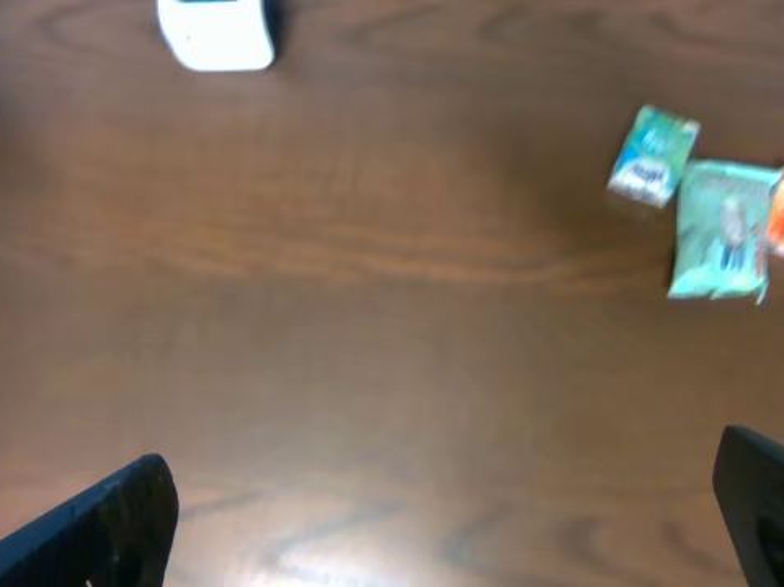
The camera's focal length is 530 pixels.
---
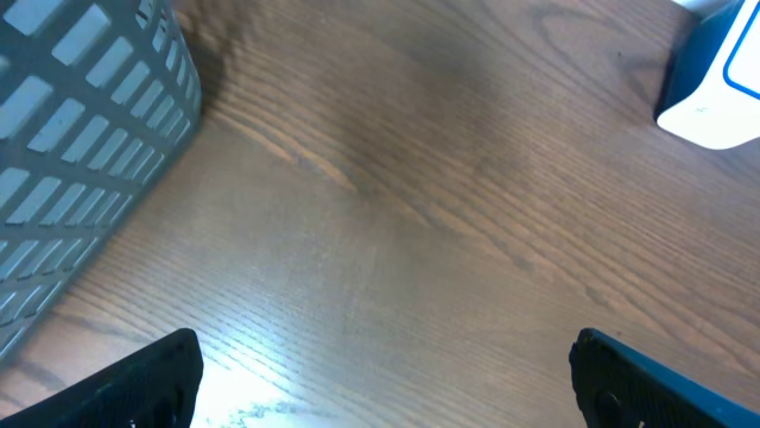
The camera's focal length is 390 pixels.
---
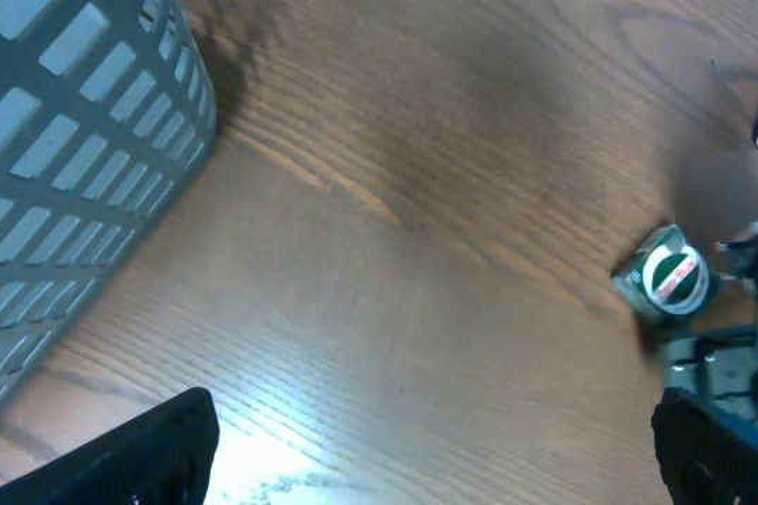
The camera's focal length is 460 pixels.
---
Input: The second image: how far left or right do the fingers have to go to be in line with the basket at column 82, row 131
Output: Left: 5.6 in
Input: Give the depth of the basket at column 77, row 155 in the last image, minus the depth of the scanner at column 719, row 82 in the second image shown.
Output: -6.5 in
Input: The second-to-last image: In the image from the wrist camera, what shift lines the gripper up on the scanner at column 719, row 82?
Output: Right: 12.0 in; up: 1.1 in
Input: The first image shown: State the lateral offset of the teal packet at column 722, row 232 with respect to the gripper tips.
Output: Right: 9.4 in
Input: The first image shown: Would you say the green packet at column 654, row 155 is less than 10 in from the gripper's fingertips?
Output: No
